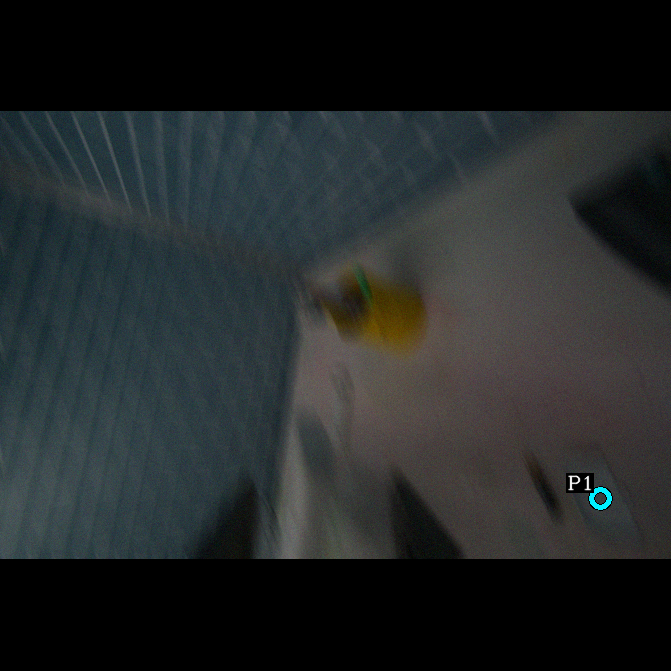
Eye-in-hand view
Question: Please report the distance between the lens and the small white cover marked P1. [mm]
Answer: 216 millimetres

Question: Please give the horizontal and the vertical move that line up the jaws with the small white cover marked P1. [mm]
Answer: 244 millimetres right / 119 millimetres down

